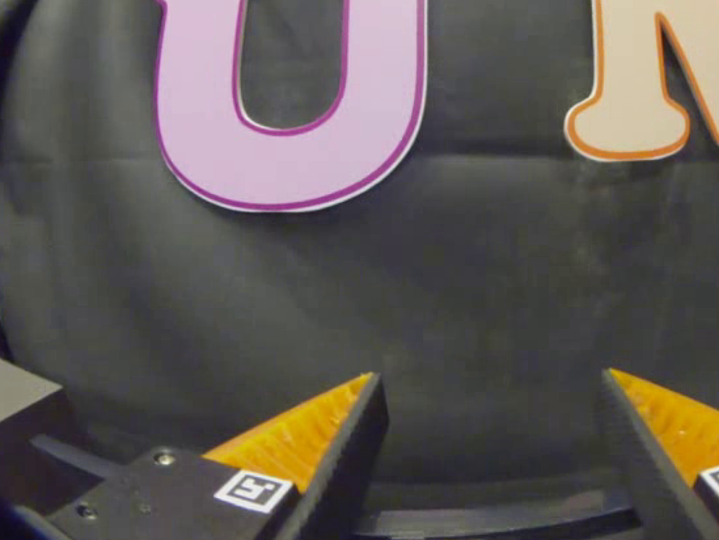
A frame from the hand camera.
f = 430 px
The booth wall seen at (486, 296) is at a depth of 31.9 cm.
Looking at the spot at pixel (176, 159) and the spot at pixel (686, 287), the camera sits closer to the spot at pixel (686, 287).
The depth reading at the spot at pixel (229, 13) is 29.9 cm.
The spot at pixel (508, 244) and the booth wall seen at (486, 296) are 5.0 cm apart.
